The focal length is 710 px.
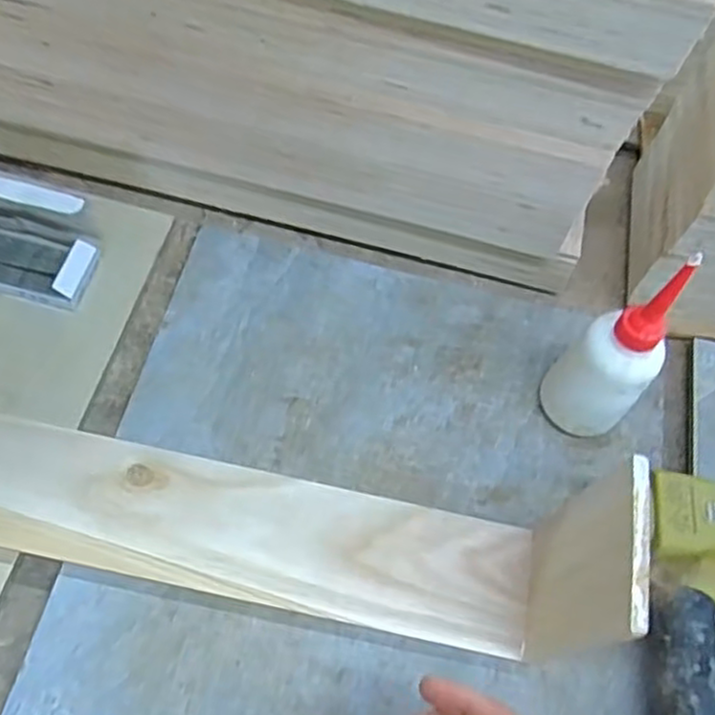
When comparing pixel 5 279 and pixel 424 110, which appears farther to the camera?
pixel 5 279

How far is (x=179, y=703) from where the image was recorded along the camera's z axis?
1.385 ft

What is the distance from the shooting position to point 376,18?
16.58 inches

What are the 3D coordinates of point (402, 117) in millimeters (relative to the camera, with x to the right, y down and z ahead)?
(29, -155, 474)

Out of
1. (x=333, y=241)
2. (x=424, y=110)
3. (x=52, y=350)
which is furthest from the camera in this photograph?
(x=333, y=241)

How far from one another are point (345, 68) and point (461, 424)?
0.259 metres

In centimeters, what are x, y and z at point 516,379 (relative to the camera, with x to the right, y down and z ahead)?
(12.5, 1.8, 56.0)

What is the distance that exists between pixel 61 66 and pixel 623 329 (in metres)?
0.427

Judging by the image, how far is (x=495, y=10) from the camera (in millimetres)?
398

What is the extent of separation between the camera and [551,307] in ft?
1.998

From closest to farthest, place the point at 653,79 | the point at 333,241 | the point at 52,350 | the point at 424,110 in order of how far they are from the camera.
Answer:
the point at 653,79
the point at 424,110
the point at 52,350
the point at 333,241

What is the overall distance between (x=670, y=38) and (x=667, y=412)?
286mm

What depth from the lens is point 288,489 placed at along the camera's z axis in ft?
1.595

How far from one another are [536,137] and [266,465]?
0.286 m

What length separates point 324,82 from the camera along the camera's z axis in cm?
47.1

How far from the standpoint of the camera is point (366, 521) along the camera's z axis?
0.480 meters

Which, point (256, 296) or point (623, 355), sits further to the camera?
point (256, 296)

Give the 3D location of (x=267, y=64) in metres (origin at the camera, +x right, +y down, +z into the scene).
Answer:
(-0.059, -0.188, 0.473)

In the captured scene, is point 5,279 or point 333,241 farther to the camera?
point 333,241

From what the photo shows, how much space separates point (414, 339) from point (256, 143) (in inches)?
7.53

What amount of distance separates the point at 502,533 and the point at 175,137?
1.254ft

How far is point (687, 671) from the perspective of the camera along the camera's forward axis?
1.367ft

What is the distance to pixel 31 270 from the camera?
1.798 ft
